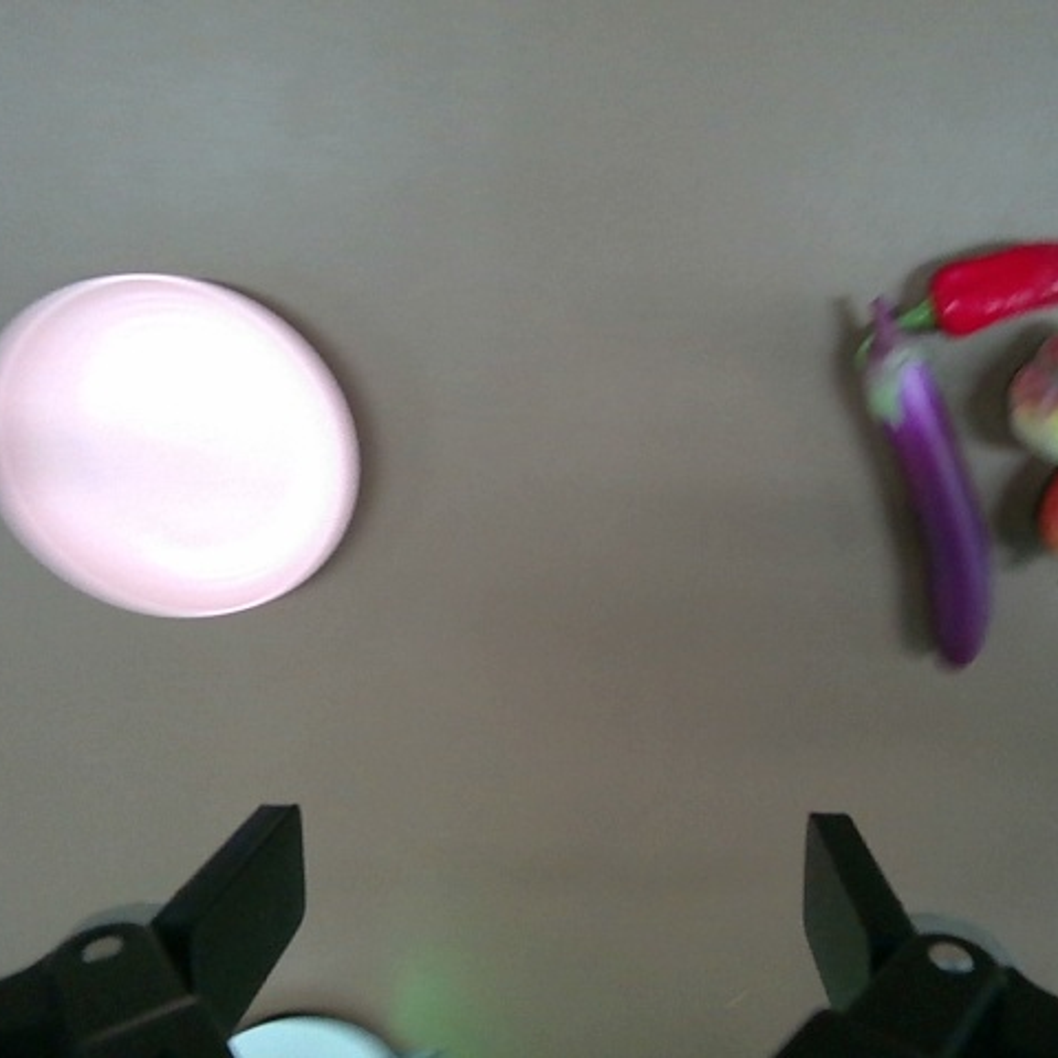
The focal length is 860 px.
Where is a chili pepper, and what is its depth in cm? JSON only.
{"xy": [977, 292], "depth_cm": 47.7}
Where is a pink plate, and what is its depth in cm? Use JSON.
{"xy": [168, 439], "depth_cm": 48.8}
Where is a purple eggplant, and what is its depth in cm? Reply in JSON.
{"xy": [902, 397], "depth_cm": 48.8}
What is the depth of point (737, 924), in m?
0.654
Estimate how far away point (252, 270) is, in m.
0.470
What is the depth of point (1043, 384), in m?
0.494
